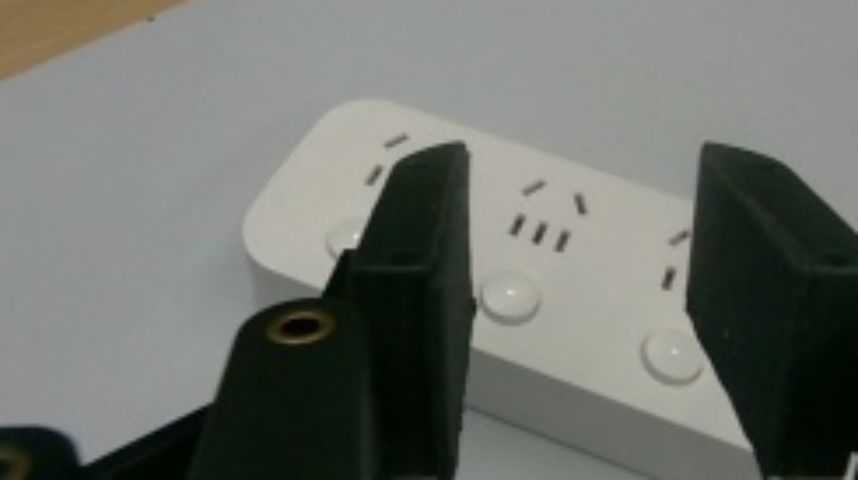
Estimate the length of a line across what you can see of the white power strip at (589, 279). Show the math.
Physical size: about 7.3 cm
Endpoints: (531, 430), (626, 185)
Size in the image = sqrt((626 - 531)^2 + (430 - 185)^2) = 263 px
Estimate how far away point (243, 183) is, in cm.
24.7
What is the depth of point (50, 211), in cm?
23.6
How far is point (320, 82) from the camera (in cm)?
27.9
